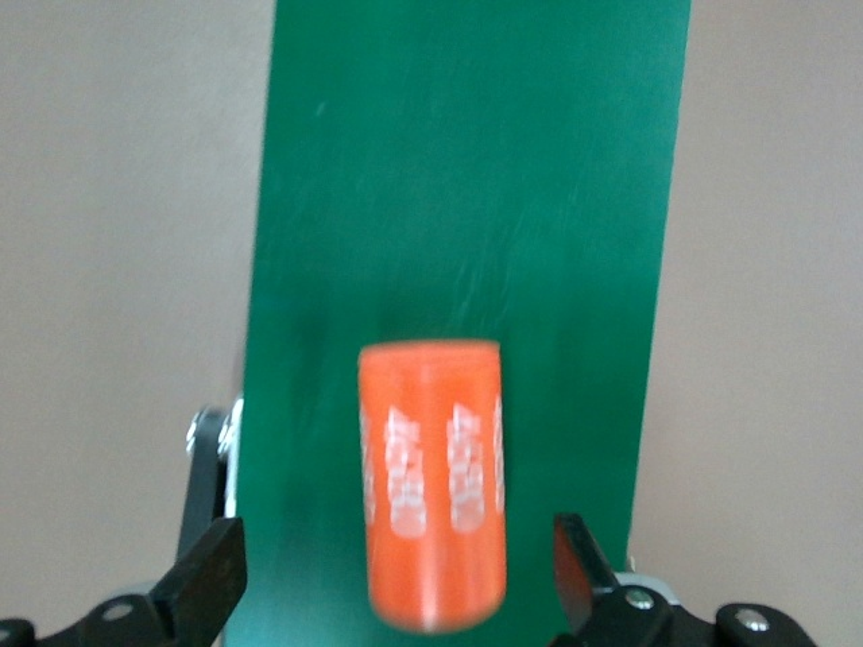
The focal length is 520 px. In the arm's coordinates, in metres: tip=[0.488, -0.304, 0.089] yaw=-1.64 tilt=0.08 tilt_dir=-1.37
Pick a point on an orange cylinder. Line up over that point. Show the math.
Orange cylinder: at (429, 394)
Spot straight below the gripper: (402, 526)
Error right in the picture ≈ 0.008 m
Error up in the picture ≈ 0.044 m
Picture right, in the arm's axes = (cos(yaw), sin(yaw)) = (cos(-1.64), sin(-1.64)) = (-0.069, -0.998)
Picture up, in the arm's axes = (-sin(yaw), cos(yaw)) = (0.998, -0.069)
Move = error right × picture right + error up × picture up = 0.008 × (-0.069, -0.998) + 0.044 × (0.998, -0.069) = (0.043, -0.011) m
New position = tip + move = (0.488, -0.304) + (0.043, -0.011) = (0.531, -0.315) m
Distance to move = √(0.043² + (-0.011)²) = 0.044 m
Lined up to begin with (within 0.02 m)? 0.044 ≥ 0.02, so no
